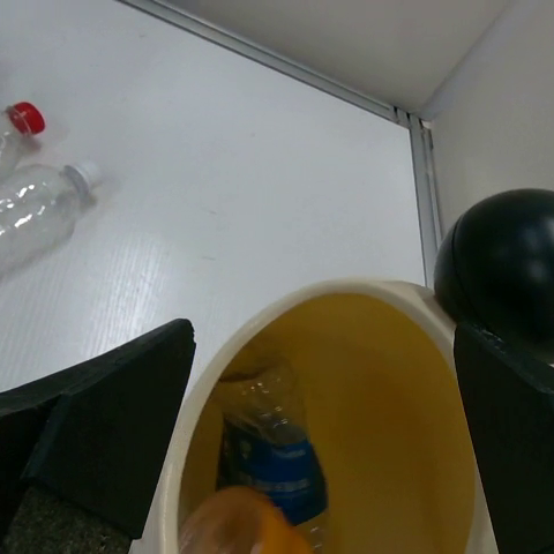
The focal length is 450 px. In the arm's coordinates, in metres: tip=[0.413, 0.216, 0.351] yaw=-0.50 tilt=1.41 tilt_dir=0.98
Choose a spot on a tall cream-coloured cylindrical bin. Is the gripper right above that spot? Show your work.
Tall cream-coloured cylindrical bin: pixel (366, 345)
Spot straight below the gripper: (219, 402)
Error right in the picture ≈ 0.052 m
Error up in the picture ≈ 0.022 m
Picture right, in the arm's axes = (cos(yaw), sin(yaw)) = (cos(-0.50), sin(-0.50)) = (0.878, -0.479)
Picture up, in the arm's axes = (-sin(yaw), cos(yaw)) = (0.479, 0.878)
Move = error right × picture right + error up × picture up = 0.052 × (0.878, -0.479) + 0.022 × (0.479, 0.878) = (0.056, -0.006) m
Goal = tip + move = (0.413, 0.216) + (0.056, -0.006) = (0.469, 0.210) m
Length of the move = √(0.056² + (-0.006)²) = 0.056 m
Lined up (within 0.02 m)? 0.056 ≥ 0.02, so no
